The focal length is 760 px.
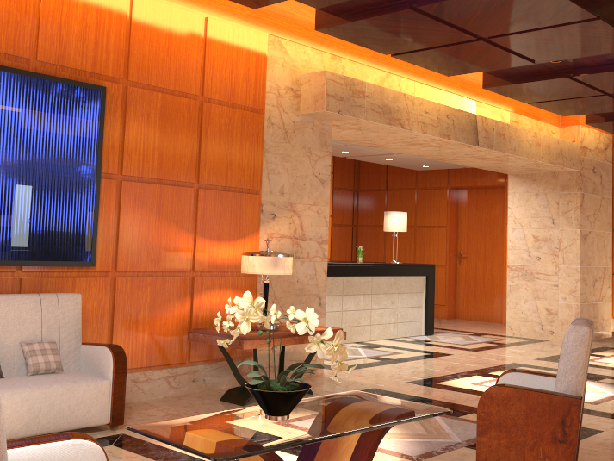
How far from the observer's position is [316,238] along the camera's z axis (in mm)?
8179

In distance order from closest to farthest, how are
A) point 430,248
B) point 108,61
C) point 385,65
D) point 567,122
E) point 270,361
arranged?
point 108,61, point 270,361, point 385,65, point 567,122, point 430,248

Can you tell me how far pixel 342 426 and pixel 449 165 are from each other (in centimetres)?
1061

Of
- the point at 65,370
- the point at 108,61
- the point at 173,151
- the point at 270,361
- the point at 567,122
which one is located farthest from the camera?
the point at 567,122

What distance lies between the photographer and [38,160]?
5821 millimetres

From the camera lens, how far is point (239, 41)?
730 cm

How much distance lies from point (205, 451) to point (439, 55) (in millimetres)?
5267

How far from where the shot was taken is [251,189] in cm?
747

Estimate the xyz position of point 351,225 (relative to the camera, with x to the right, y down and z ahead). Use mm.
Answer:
(1007, -119, 17111)

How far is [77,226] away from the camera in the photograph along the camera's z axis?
6.07 meters

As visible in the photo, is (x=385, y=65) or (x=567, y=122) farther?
(x=567, y=122)

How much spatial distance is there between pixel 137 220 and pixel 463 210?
10.2 meters

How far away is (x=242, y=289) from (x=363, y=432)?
3521 mm

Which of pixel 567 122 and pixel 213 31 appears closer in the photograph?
pixel 213 31

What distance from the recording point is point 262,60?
7.52m

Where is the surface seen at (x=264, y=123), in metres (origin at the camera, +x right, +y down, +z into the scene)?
(-0.42, -1.07, 7.62)

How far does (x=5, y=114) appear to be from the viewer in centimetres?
563

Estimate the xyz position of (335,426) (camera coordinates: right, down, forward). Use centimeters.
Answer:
(14, 93, 371)

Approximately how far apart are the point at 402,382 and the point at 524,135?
4.62m

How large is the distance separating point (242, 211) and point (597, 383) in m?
4.24

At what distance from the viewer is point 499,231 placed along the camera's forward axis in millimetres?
15024

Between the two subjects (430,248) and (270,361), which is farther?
(430,248)

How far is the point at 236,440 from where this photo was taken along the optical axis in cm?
339
